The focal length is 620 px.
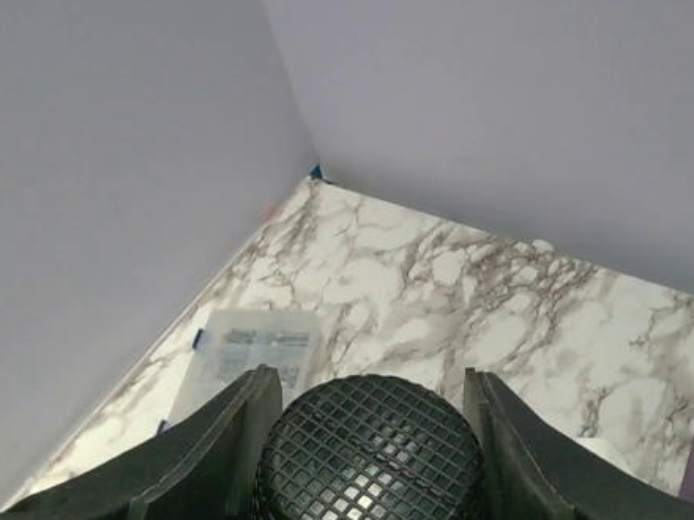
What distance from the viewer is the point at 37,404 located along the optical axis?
27.17 inches

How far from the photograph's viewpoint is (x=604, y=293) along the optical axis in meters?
0.678

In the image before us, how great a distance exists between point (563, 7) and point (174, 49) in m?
0.410

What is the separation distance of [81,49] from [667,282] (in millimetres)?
660

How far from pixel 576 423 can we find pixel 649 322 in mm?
148

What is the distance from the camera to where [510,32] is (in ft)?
2.013

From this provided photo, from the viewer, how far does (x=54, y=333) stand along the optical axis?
0.685m

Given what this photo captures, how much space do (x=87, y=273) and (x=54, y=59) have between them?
0.719 feet

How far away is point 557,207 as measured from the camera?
0.729 m

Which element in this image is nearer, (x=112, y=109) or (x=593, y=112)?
(x=593, y=112)

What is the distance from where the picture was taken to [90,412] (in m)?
0.743

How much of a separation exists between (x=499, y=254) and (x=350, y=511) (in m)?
0.684

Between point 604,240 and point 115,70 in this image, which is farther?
point 604,240

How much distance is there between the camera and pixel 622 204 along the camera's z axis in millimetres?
667

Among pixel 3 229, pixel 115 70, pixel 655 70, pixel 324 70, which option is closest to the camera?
pixel 655 70

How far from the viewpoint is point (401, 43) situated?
27.81 inches

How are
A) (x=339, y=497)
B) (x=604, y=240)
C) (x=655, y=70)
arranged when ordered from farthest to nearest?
(x=604, y=240) > (x=655, y=70) > (x=339, y=497)

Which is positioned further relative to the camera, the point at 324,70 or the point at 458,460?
the point at 324,70

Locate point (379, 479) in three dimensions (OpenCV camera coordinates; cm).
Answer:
(0.5, 3.7, 10.2)

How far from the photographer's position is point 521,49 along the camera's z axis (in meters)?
0.620

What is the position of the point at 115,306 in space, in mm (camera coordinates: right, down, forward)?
(-266, 55, 738)

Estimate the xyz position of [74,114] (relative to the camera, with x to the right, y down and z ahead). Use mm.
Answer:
(-264, -141, 639)

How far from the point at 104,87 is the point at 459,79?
0.370m
